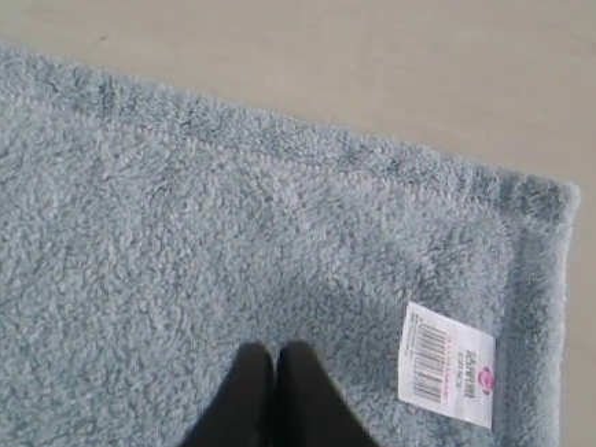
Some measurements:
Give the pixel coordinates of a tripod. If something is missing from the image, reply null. null
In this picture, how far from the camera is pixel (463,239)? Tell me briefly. Pixel (463,239) appears at a camera distance of 0.244 m.
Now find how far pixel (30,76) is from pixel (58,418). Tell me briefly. A string stretched from pixel (58,418) to pixel (30,76) would measure 0.116 m.
